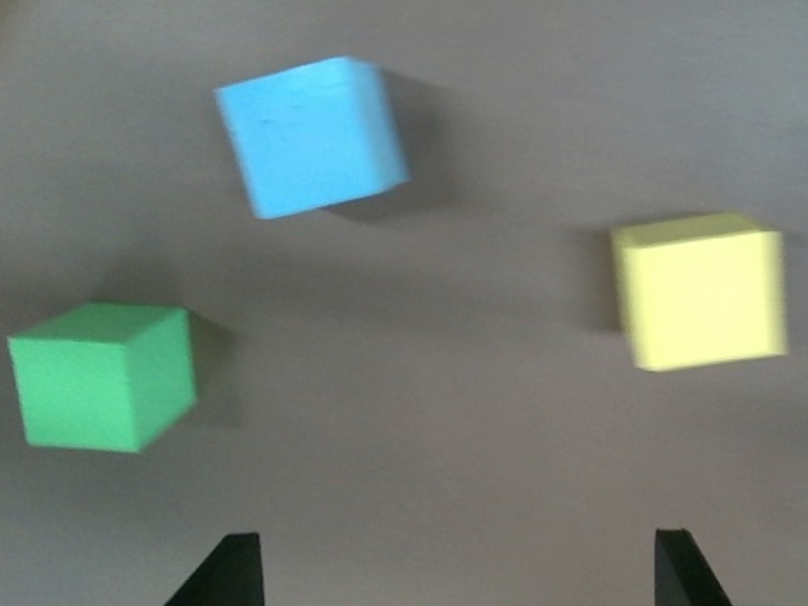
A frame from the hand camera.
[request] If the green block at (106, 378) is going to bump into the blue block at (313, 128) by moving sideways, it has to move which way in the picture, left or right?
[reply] Right
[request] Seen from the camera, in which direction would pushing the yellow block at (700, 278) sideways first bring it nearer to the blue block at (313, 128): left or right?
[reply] Left
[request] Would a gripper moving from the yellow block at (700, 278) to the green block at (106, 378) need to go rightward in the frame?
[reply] No
